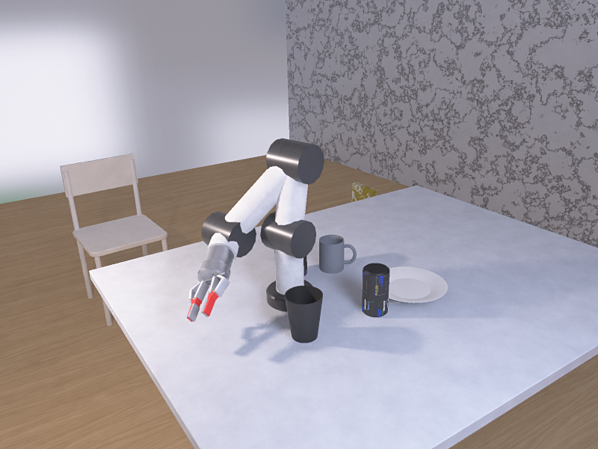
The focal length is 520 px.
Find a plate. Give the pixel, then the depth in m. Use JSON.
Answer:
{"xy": [415, 285], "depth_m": 1.439}

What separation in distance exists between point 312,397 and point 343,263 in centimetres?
55.6

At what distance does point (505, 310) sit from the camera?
1320 mm

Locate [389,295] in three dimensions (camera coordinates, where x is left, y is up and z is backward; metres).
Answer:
(-0.238, -0.187, -1.371)

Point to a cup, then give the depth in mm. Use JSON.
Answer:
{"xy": [303, 313], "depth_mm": 1167}

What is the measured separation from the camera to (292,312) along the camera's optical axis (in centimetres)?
117.6

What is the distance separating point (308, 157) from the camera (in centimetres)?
122.3

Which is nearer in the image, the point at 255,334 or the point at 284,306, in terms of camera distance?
the point at 255,334

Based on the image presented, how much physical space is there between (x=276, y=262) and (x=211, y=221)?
0.19 meters

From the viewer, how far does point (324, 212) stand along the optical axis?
197.3cm

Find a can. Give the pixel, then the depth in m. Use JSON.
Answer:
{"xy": [375, 289], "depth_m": 1.269}

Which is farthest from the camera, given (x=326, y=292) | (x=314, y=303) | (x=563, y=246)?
(x=563, y=246)

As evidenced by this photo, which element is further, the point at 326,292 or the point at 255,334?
the point at 326,292

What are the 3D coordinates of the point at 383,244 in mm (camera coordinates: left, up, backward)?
(-273, -64, -1701)

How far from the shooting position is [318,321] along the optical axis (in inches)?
47.23

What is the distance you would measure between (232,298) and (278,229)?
0.841 feet

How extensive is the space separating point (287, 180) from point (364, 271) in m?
0.29

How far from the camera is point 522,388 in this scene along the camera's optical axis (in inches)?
41.34

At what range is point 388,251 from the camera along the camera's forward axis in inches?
64.91

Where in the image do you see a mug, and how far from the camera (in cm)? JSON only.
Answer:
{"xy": [333, 254], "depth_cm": 149.8}

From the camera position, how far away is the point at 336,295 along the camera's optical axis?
1.41 meters
